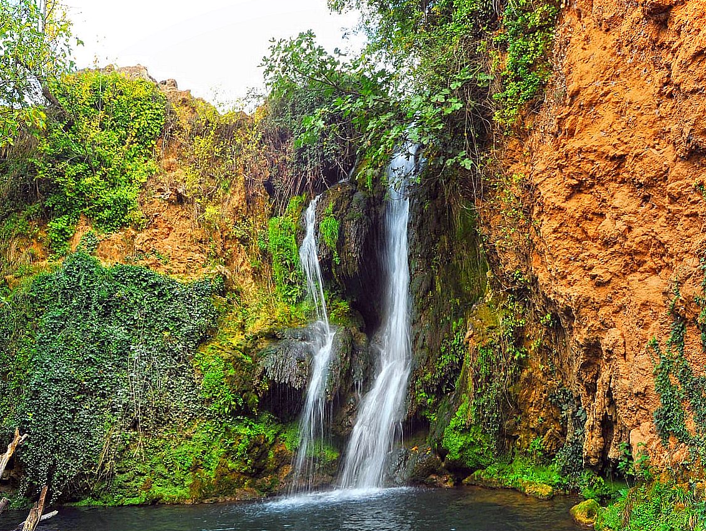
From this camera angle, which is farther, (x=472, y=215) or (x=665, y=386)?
(x=472, y=215)

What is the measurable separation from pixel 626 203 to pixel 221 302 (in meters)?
9.11

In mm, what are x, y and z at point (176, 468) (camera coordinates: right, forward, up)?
(-3580, 11294, -4124)

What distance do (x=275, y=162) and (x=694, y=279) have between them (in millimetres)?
12163

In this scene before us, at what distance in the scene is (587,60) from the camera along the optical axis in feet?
27.3

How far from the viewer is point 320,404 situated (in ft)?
39.2

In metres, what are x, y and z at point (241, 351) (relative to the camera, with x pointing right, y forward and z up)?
(-2.50, 12.51, -1.94)

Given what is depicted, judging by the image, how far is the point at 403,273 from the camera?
13859 millimetres

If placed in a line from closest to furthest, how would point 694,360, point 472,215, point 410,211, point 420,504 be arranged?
point 694,360
point 420,504
point 472,215
point 410,211

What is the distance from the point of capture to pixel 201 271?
44.4 feet

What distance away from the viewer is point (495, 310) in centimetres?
1094

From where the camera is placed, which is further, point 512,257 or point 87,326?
point 87,326

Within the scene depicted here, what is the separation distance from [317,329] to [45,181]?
774cm

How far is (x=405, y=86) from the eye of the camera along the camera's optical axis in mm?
11513

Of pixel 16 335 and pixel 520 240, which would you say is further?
pixel 16 335

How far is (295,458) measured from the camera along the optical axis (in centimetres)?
1167

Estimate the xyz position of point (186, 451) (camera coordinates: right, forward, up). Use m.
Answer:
(-3.45, 11.50, -3.85)

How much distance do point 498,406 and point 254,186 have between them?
930cm

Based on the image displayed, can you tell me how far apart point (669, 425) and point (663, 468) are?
1.76 feet

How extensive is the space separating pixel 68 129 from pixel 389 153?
849cm

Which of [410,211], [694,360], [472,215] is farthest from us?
[410,211]

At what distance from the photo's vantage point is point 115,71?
15.3m

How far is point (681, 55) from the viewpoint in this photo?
6.97m
